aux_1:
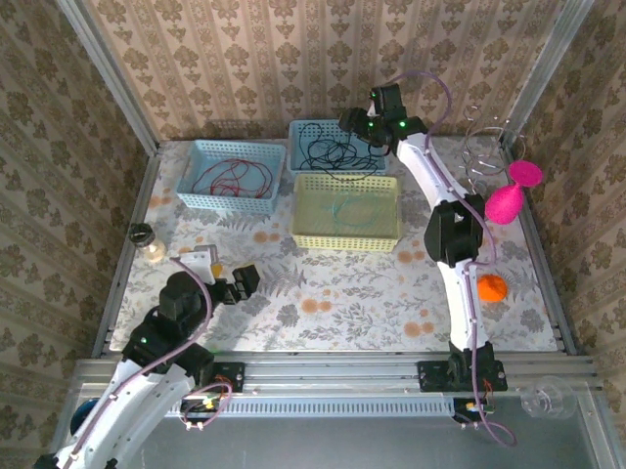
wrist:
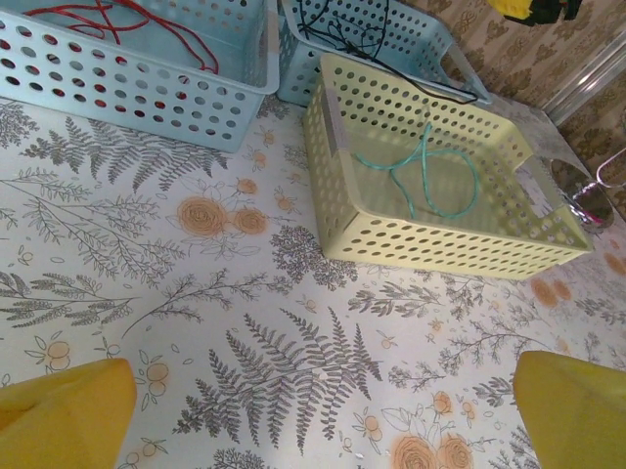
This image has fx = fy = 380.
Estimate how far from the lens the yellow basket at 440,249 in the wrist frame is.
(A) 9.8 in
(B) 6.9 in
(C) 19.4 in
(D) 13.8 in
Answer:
D
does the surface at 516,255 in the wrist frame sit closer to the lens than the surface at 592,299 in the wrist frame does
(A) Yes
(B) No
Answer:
A
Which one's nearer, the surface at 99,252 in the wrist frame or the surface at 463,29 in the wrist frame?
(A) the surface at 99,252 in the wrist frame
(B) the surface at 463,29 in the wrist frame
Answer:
A
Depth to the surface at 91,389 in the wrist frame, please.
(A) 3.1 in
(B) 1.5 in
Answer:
A
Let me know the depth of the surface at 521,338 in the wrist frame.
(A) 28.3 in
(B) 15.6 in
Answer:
B
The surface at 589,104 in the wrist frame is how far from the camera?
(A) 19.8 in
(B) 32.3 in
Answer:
B
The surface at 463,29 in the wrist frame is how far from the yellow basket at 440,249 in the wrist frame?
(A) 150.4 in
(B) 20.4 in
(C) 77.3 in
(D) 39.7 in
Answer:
B
